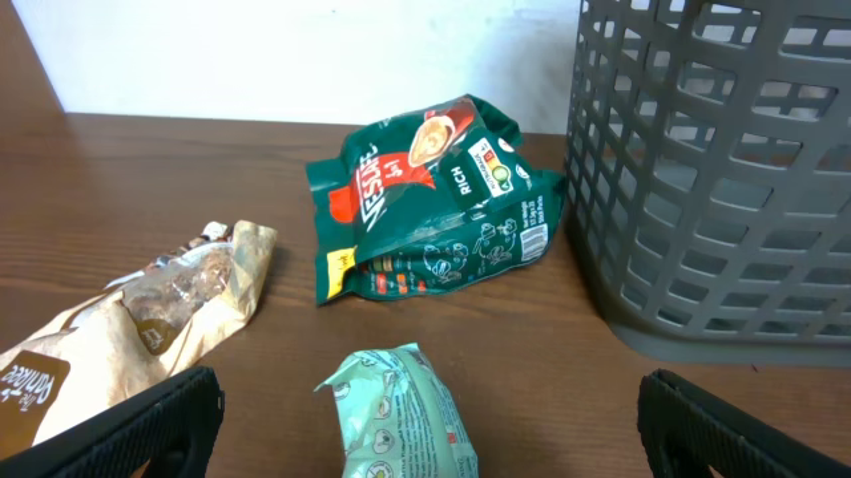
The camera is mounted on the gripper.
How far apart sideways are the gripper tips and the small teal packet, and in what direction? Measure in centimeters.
Left by 1.0 cm

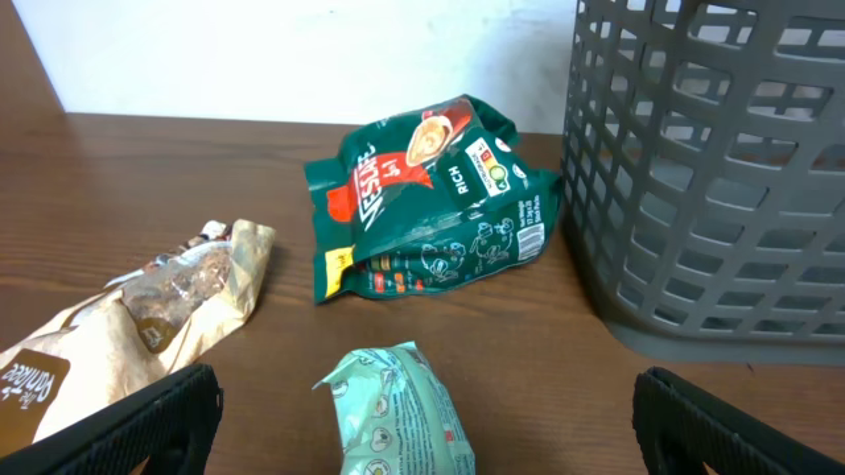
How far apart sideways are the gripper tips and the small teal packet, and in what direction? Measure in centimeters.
Left by 1.0 cm

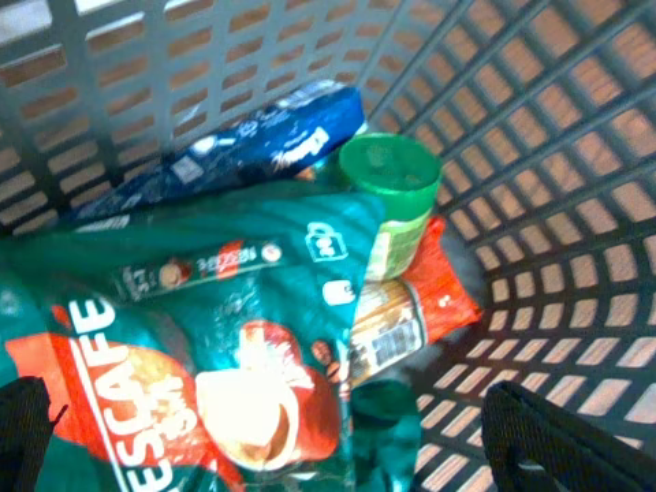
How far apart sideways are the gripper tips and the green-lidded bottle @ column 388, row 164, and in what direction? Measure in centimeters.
Right by 7.6 cm

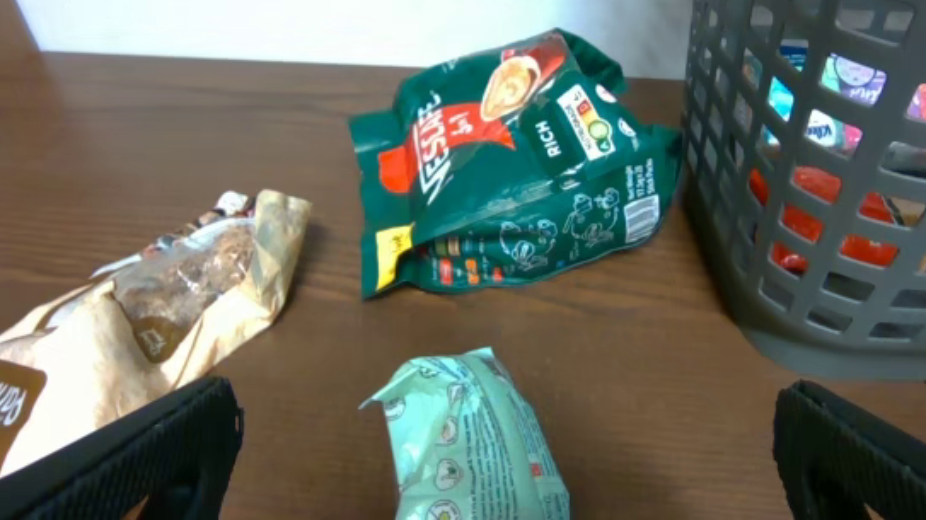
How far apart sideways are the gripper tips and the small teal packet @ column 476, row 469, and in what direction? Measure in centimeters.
Left by 1.0 cm

